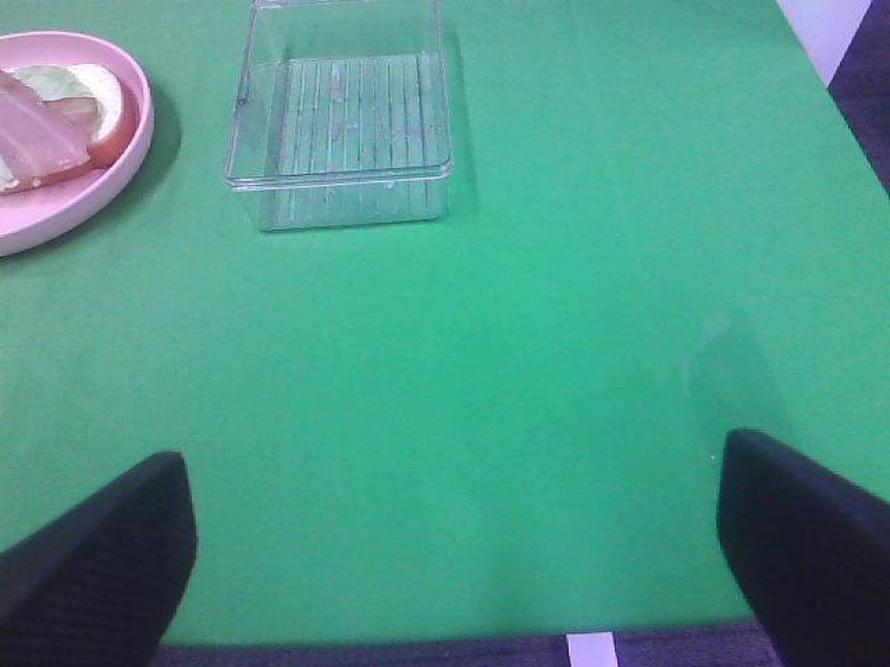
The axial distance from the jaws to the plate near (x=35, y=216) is 33.3 cm.
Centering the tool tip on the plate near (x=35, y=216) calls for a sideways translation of 24.8 cm left.
